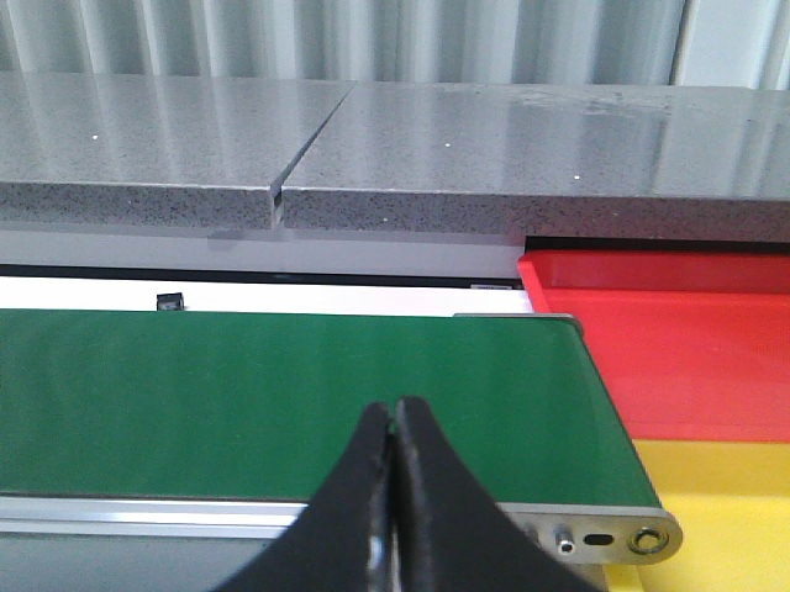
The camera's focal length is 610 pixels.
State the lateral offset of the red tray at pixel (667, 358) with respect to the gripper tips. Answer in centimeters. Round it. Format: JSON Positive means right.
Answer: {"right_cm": 20}
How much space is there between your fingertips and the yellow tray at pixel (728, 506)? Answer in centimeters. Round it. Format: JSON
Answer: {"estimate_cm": 29}
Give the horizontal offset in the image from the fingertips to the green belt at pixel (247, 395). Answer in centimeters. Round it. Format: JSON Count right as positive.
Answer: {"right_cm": -8}
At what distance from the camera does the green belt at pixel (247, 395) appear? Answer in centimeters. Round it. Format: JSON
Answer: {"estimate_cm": 31}
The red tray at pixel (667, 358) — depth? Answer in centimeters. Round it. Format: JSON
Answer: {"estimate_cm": 46}
